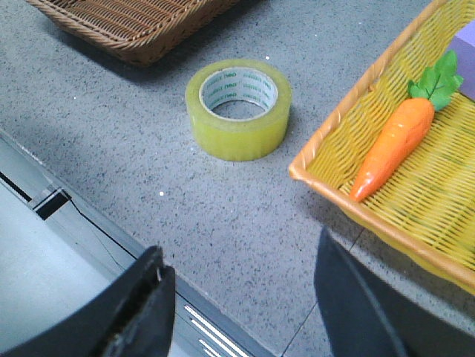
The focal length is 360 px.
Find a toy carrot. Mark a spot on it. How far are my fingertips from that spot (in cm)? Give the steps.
Where the fingertips would meet: at (244, 270), depth ≈ 11.7 cm
Toy carrot: at (408, 126), depth ≈ 35.8 cm
Ahead = object depth − fingertip depth = 35.8 − 11.7 = 24.1 cm
Right of the fingertips ≈ 16.5 cm
Down from the fingertips ≈ -7.4 cm
Straight-line distance = √(ahead² + right² + down²) = √(24.1² + 16.5² + (-7.4)²) = 30.1 cm
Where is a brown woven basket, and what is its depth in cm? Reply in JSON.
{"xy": [164, 21], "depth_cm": 42.4}
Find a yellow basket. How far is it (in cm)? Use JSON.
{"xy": [421, 212], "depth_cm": 34.2}
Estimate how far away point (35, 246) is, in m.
1.220
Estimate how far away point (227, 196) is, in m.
0.363
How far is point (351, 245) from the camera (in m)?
0.331
